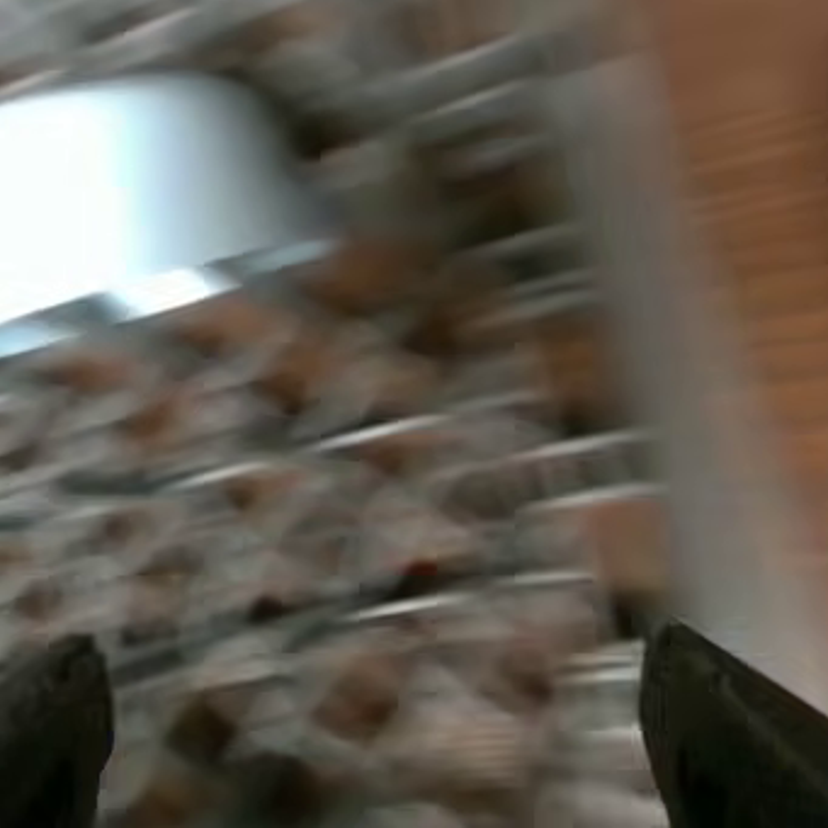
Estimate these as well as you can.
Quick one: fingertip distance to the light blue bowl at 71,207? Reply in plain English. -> I estimate 0.158 metres.
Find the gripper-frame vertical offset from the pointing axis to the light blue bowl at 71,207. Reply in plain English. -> You'd move 0.025 metres up.
